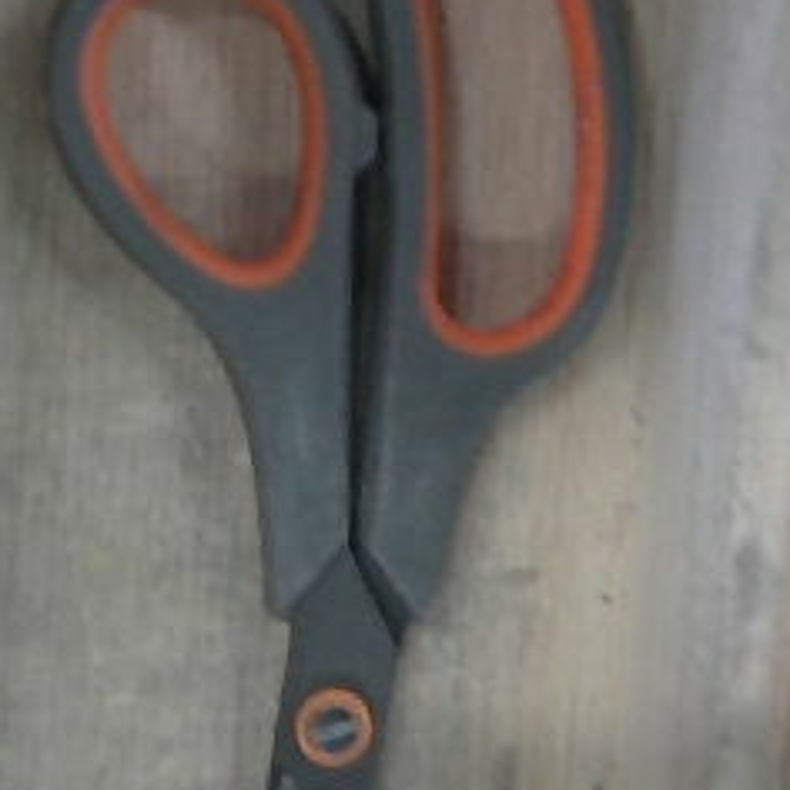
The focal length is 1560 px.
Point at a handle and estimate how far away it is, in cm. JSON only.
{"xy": [443, 376], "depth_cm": 20.4}
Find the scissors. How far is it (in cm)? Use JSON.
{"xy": [369, 376], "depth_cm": 20.4}
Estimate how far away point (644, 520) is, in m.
0.213
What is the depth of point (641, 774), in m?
0.212
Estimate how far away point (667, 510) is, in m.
0.207
